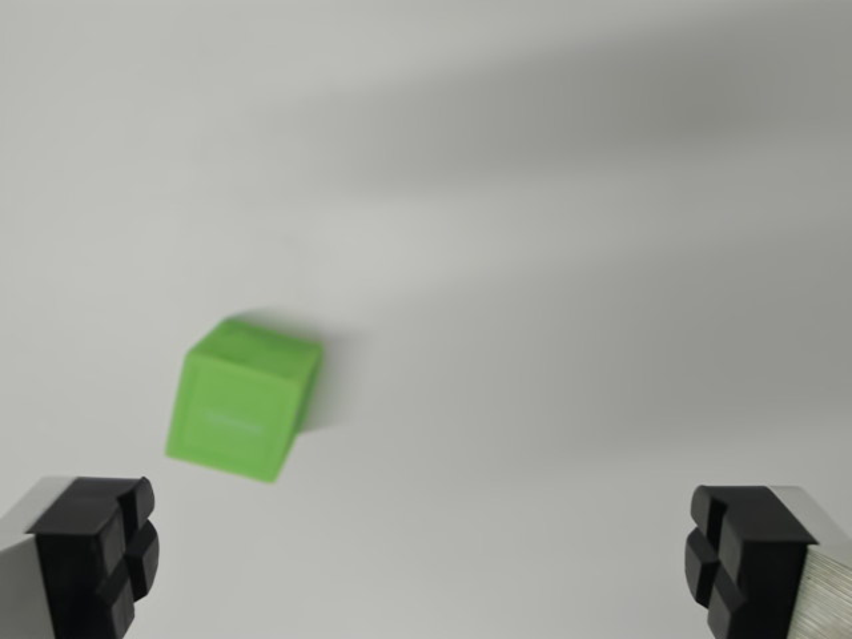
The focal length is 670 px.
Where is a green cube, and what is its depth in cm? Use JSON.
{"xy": [246, 380], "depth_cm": 30.7}
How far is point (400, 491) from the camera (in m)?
0.381
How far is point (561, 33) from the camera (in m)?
0.311
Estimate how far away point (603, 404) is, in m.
0.362
